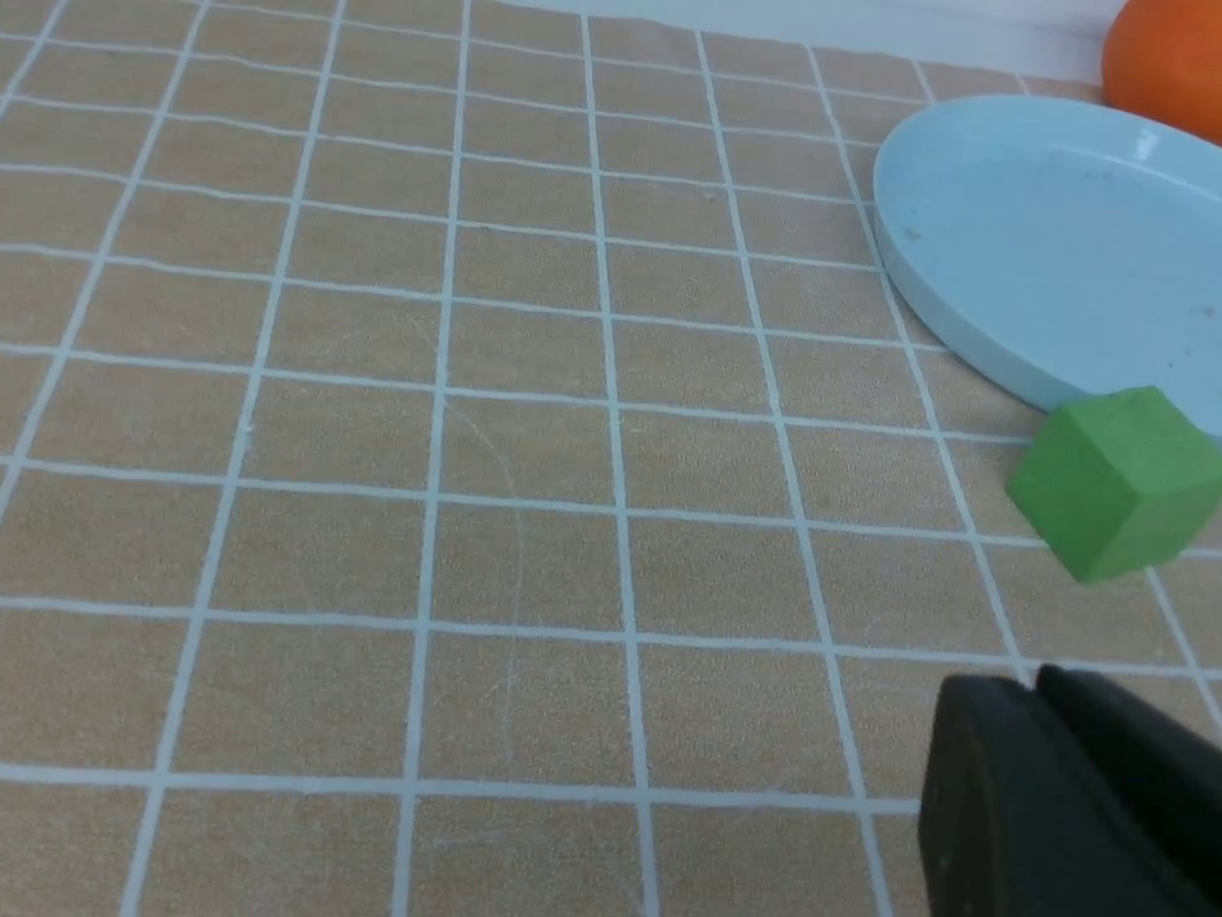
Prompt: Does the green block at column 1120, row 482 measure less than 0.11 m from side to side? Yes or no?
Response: yes

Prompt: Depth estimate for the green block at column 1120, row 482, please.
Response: 28.4 cm

